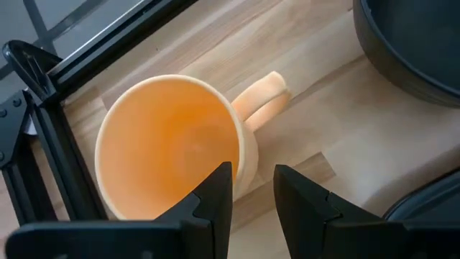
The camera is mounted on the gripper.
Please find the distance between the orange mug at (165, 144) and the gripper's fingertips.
The separation between the fingertips and the orange mug at (165, 144) measures 8.8 cm.
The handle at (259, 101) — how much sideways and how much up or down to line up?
The planar move that aligns the end effector with the handle at (259, 101) is 0.5 cm right and 2.7 cm up.
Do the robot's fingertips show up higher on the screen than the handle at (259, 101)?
No.
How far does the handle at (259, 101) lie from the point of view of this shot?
The handle at (259, 101) sits 13.1 cm from the camera.
